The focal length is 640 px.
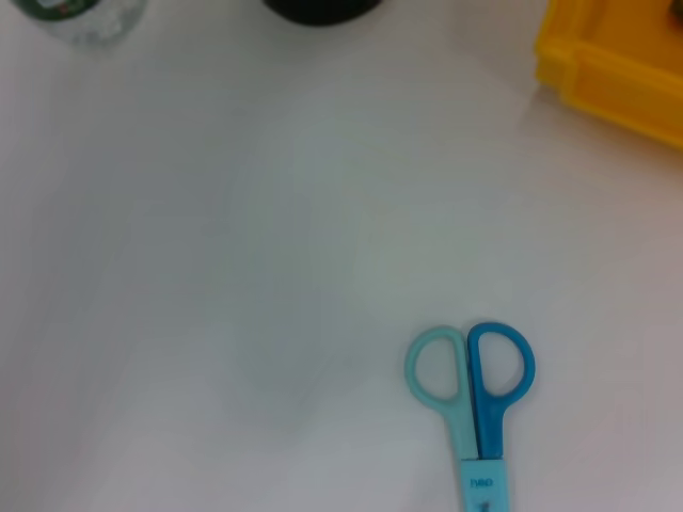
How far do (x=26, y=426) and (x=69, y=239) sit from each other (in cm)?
8.8

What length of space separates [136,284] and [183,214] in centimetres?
3.9

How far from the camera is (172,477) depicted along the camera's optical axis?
0.928 ft

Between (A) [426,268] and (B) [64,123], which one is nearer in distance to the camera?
(A) [426,268]

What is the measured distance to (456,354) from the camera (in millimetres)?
273

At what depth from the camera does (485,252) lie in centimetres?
28.3

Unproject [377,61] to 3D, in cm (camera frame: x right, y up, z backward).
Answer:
(1.4, 9.4, -30.9)

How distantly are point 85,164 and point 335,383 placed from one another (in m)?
0.164

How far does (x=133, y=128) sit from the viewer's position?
321 millimetres

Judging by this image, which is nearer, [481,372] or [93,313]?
[481,372]

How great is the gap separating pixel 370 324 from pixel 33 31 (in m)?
0.236

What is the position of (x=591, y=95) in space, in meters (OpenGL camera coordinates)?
(0.095, 0.064, -0.256)

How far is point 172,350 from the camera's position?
0.966 ft

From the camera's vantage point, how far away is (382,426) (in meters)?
0.275

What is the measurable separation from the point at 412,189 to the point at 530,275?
0.065m

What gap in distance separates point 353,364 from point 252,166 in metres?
0.105

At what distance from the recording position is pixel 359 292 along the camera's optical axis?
288mm

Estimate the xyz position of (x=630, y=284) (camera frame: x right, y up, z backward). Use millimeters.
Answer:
(117, -11, -272)

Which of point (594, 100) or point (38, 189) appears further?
point (38, 189)

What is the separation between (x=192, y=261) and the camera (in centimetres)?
30.2

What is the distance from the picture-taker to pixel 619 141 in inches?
11.20
